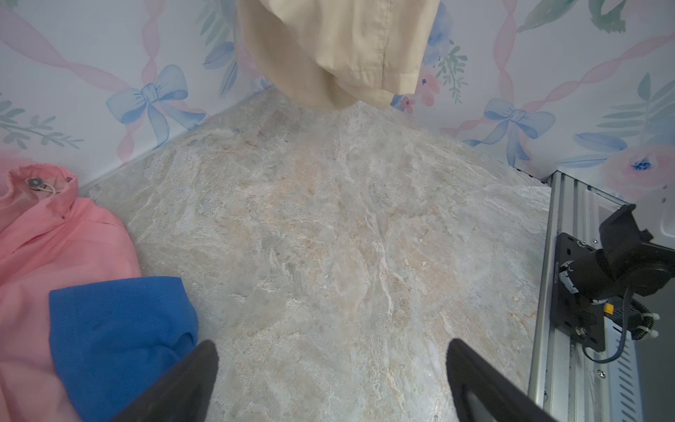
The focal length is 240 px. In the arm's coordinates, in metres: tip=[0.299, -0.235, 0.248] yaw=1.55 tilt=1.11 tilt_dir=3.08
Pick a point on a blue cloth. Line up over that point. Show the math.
Blue cloth: pixel (123, 331)
Spot straight below the gripper: (312, 386)
Offset right in the image ≈ -0.200 m
Offset up in the image ≈ 0.042 m
Image right, in the arm's axes = (cos(yaw), sin(yaw)) = (cos(1.55), sin(1.55)) = (0.021, 1.000)
Image up, in the arm's axes = (-sin(yaw), cos(yaw)) = (-1.000, 0.021)
Move = offset right * image right + offset up * image up = -0.200 * (0.021, 1.000) + 0.042 * (-1.000, 0.021) = (-0.046, -0.199) m
New position = tip + move = (0.299, -0.235) + (-0.046, -0.199) = (0.253, -0.434) m
Length of the move = sqrt((-0.046)^2 + (-0.199)^2) = 0.204 m
Lined up before moving (within 0.02 m)? 0.204 >= 0.02, so no
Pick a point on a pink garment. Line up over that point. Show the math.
Pink garment: pixel (66, 243)
Spot straight below the gripper: (312, 386)
Offset right in the image ≈ -0.337 m
Offset up in the image ≈ 0.149 m
Image right, in the arm's axes = (cos(yaw), sin(yaw)) = (cos(1.55), sin(1.55)) = (0.021, 1.000)
Image up, in the arm's axes = (-sin(yaw), cos(yaw)) = (-1.000, 0.021)
Move = offset right * image right + offset up * image up = -0.337 * (0.021, 1.000) + 0.149 * (-1.000, 0.021) = (-0.156, -0.334) m
New position = tip + move = (0.299, -0.235) + (-0.156, -0.334) = (0.143, -0.569) m
Length of the move = sqrt((-0.156)^2 + (-0.334)^2) = 0.369 m
Lined up before moving (within 0.02 m)? 0.369 >= 0.02, so no
